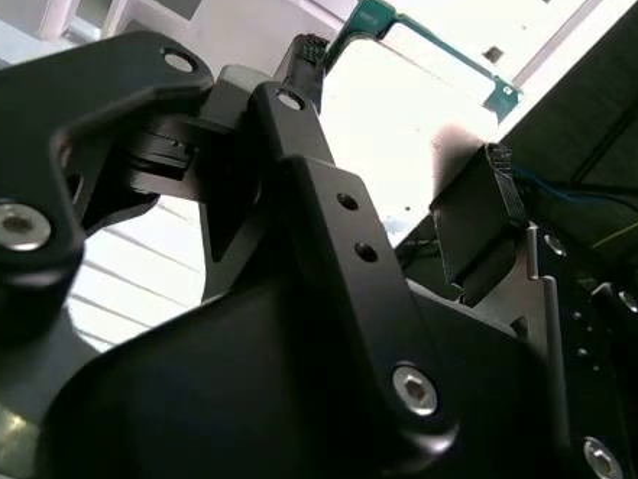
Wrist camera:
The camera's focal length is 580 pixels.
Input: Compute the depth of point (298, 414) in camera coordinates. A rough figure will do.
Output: 69mm
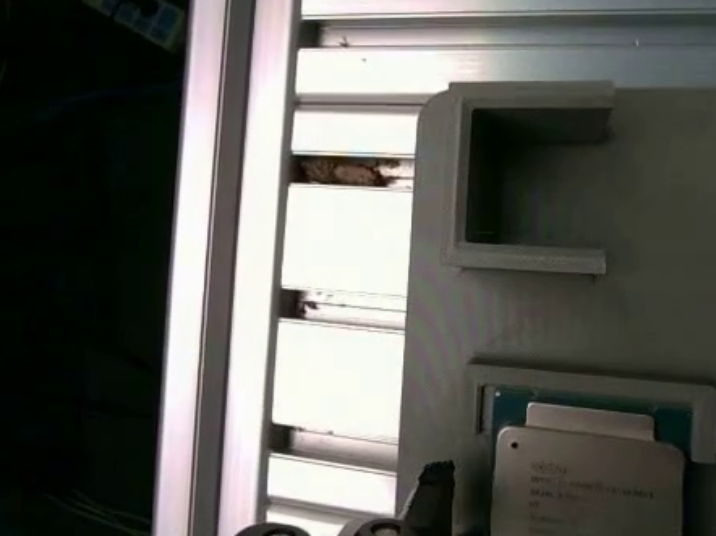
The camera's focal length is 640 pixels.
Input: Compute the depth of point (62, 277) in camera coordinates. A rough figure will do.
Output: 1185mm
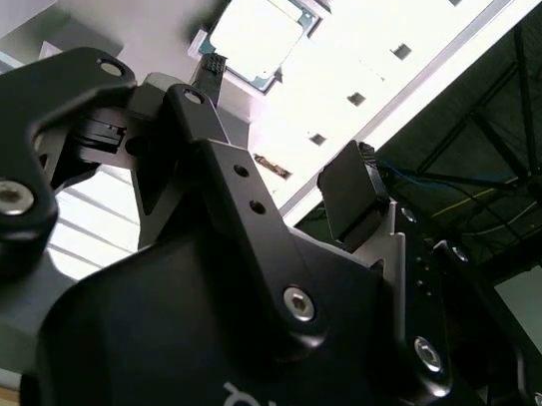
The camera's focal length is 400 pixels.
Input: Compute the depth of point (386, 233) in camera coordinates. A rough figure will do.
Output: 119mm
